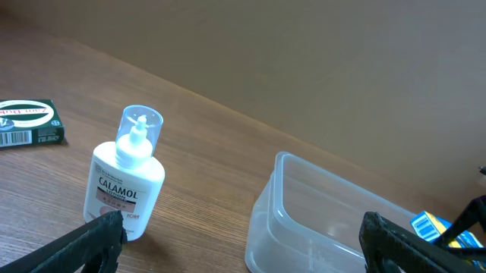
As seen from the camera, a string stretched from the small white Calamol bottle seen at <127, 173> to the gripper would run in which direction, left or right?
Right
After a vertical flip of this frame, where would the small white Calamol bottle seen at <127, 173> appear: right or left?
Left
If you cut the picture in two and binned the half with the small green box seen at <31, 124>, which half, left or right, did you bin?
Left
